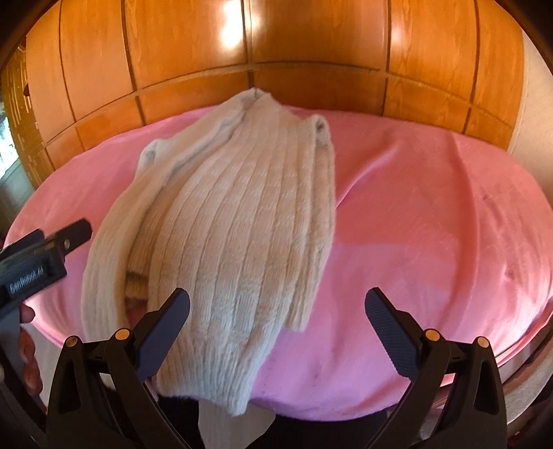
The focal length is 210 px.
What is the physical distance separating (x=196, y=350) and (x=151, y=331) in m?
0.08

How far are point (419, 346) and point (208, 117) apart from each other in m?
0.46

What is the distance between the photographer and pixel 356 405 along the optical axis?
0.13 m

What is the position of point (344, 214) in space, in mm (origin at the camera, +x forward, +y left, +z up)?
(234, -79, 18)

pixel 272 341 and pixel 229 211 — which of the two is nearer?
pixel 272 341

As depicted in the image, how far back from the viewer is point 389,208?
0.782 feet

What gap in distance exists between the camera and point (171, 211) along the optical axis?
0.18 meters

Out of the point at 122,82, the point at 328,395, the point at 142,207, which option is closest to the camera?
the point at 328,395

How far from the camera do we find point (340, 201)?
0.809ft

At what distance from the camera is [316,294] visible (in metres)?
0.17

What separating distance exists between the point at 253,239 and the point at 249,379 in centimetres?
11.4

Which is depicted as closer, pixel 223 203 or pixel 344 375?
pixel 344 375

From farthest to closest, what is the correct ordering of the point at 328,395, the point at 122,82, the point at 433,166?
the point at 122,82 → the point at 433,166 → the point at 328,395

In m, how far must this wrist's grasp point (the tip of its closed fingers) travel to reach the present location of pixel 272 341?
0.04

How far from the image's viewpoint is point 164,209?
0.19 meters

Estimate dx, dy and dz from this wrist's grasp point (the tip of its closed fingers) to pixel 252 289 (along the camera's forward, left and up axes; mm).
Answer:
(22, 17, -7)

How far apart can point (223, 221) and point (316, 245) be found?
0.09m

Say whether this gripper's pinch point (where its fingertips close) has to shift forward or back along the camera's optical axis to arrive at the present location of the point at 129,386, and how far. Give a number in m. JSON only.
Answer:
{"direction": "back", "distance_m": 0.093}

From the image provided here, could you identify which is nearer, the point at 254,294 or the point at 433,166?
the point at 254,294

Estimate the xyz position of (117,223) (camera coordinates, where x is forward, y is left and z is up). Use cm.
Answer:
(20.0, 18.4, 0.8)

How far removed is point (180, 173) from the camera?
0.777ft

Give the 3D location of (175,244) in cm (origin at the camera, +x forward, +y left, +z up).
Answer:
(16.8, 8.5, -1.1)

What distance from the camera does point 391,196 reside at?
25.3 cm

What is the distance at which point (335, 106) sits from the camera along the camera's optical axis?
533 mm

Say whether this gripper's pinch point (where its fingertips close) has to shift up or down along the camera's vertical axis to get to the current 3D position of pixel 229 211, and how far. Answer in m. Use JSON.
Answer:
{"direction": "up", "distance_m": 0.055}

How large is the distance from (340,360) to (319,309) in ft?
0.15

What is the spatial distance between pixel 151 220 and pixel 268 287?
126 millimetres
